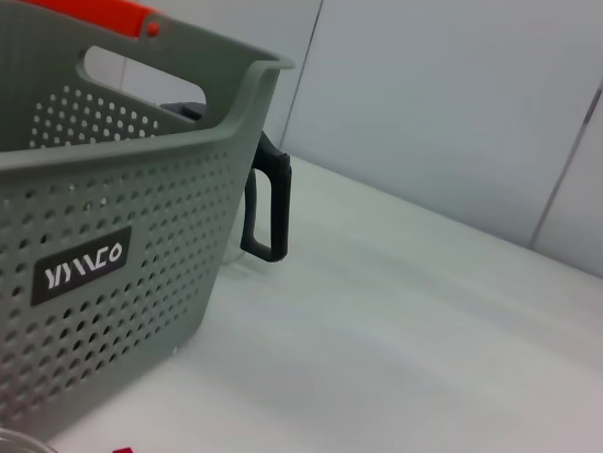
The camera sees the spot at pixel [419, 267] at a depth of 28 in.
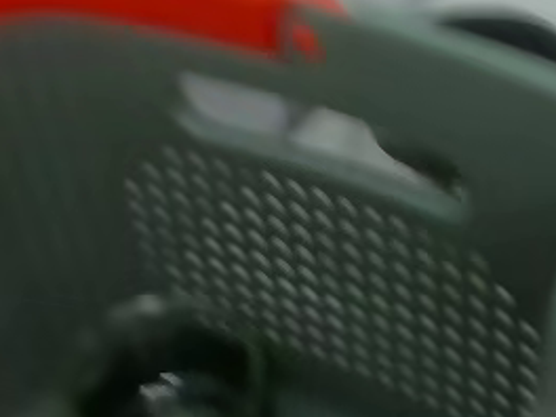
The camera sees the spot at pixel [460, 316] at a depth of 17 in.
